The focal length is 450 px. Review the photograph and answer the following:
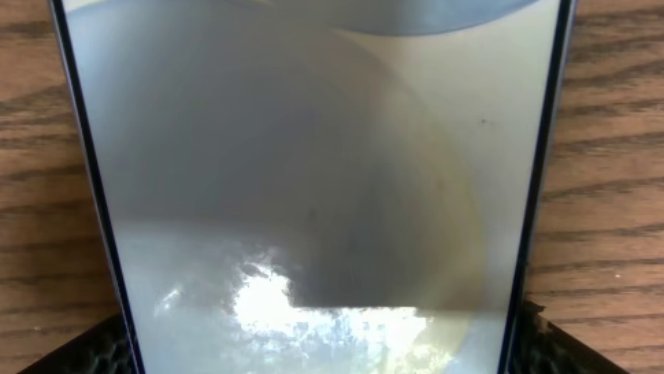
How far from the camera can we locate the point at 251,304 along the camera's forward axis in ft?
0.28

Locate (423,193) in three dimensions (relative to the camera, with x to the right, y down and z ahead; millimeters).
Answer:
(16, 1, 78)

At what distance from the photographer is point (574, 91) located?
79 millimetres

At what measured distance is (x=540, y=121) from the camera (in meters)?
0.07

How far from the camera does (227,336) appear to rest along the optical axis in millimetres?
86

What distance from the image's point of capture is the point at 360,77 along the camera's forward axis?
69mm

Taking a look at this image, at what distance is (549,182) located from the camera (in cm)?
8.6

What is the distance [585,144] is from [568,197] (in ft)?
0.04

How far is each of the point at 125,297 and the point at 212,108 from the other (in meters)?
0.04

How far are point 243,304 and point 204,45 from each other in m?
0.05

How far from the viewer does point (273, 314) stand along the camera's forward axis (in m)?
0.09

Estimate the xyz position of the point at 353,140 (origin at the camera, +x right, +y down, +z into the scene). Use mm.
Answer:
(3, -8, 73)

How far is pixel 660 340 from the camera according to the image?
0.10m

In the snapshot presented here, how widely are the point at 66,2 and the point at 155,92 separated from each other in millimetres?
18

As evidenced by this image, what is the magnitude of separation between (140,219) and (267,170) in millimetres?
24

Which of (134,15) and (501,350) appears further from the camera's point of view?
(501,350)

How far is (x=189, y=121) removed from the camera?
0.07 metres

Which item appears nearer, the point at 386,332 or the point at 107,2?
the point at 107,2

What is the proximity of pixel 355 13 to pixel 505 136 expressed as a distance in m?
0.03

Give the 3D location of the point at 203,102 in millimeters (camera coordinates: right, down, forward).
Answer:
(-20, -13, 69)
